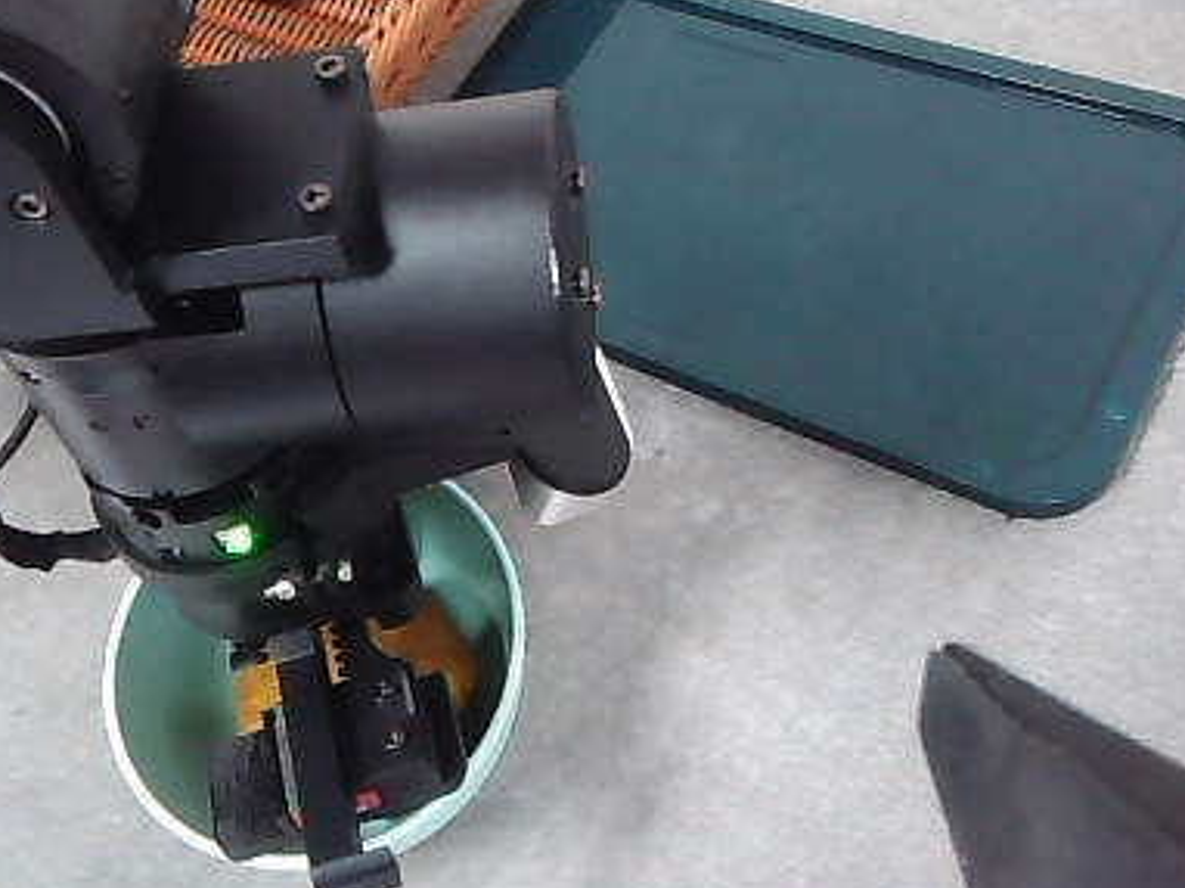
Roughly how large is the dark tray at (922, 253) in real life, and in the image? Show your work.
Real span ≈ 26.7 cm
Edges: (480, 63), (1179, 337)
Span in pixels = √((1179 - 480)² + (337 - 63)²) = 751 px
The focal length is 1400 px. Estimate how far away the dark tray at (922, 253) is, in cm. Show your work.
Distance = focal length × real span / span in pixels = 1400 × 26.7 / 751 = 49.8 cm
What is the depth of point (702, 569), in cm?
42.2
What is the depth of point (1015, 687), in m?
0.111
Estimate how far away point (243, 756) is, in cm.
33.3
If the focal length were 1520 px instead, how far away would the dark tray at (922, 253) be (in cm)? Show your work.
Distance = focal length × real span / span in pixels = 1520 × 26.7 / 751 = 54.0 cm
